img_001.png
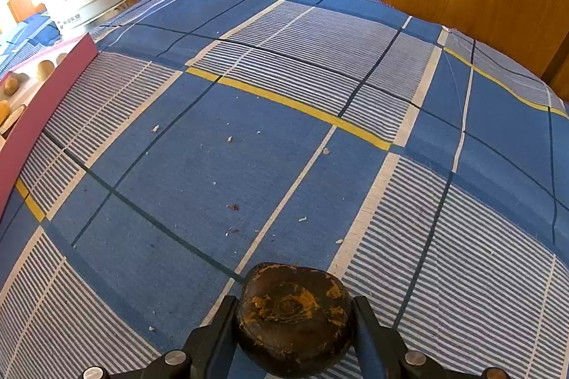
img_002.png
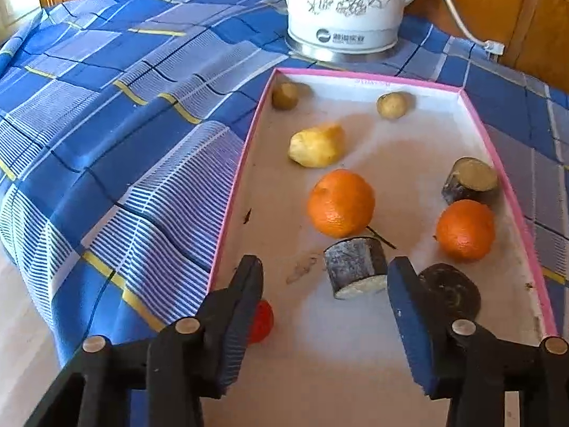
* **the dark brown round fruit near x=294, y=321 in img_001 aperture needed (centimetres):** 5
